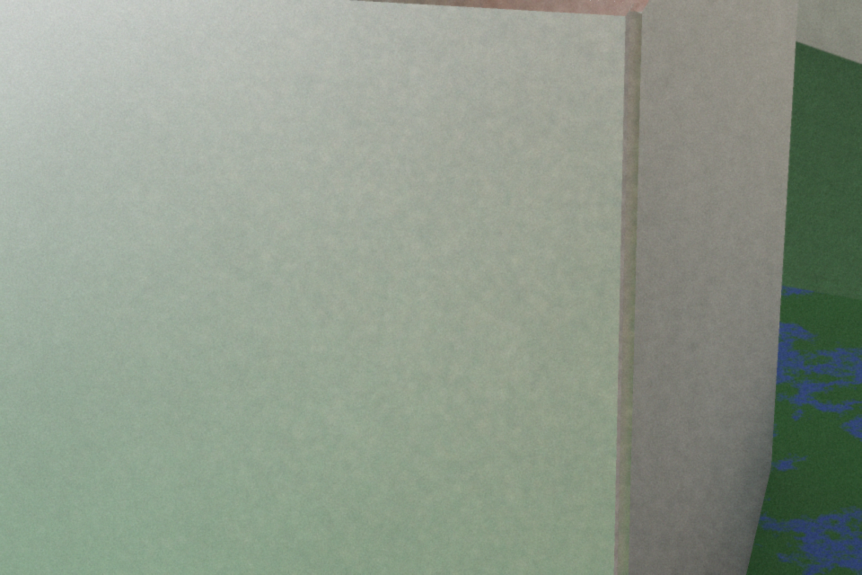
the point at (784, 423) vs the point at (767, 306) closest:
the point at (767, 306)
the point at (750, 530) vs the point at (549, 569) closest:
the point at (549, 569)
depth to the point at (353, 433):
62.7 cm
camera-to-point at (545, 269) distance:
58.6 cm
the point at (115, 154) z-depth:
60.8 cm
